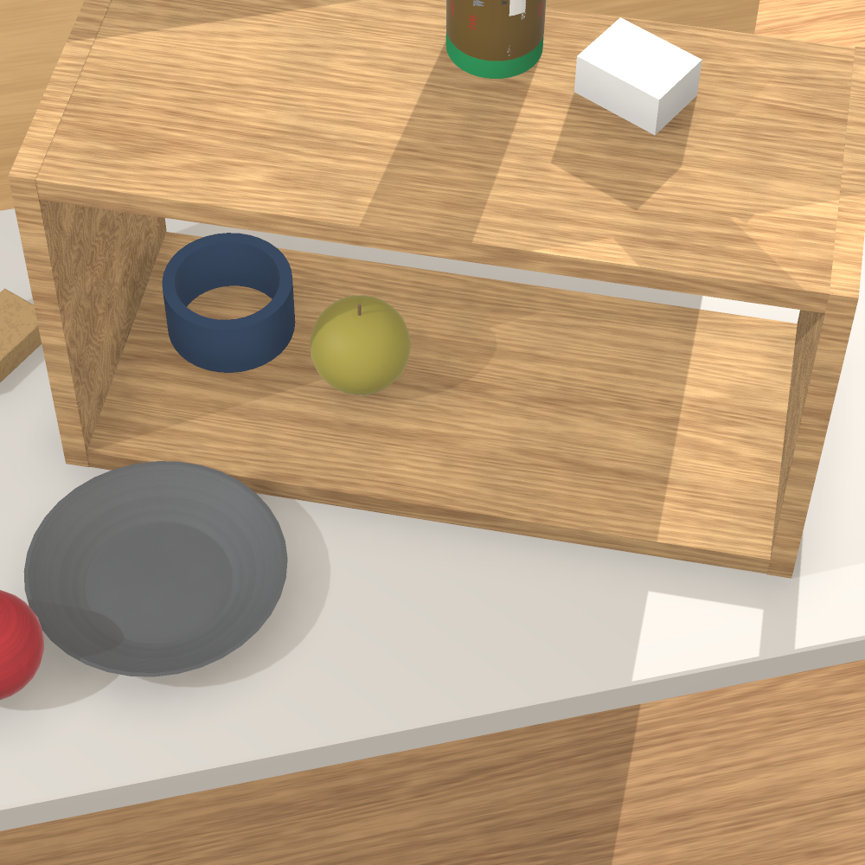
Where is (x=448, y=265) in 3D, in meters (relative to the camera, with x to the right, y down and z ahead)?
(0.012, -0.128, 1.690)

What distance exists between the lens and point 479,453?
1.555 meters

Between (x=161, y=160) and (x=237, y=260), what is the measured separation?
28.1 centimetres

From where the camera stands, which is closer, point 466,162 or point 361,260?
point 466,162

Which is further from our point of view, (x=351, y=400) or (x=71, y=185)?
(x=351, y=400)

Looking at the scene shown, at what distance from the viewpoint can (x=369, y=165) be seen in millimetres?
1351

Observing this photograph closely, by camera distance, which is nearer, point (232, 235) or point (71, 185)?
point (71, 185)

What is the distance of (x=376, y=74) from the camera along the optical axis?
4.599ft

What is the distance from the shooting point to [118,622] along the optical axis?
1480mm

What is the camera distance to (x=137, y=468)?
5.040 ft

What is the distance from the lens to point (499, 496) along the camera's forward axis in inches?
60.31

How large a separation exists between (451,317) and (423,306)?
0.078ft

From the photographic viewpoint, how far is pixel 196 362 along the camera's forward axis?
1.598 metres

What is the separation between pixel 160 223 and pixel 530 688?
0.472 m

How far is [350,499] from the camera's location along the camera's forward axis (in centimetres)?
153.7

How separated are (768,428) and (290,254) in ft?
1.263

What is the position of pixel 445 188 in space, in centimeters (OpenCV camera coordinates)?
(0.8, -14.8, 134.0)

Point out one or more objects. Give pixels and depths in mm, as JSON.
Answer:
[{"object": "block", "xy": [637, 75], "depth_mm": 1359}]
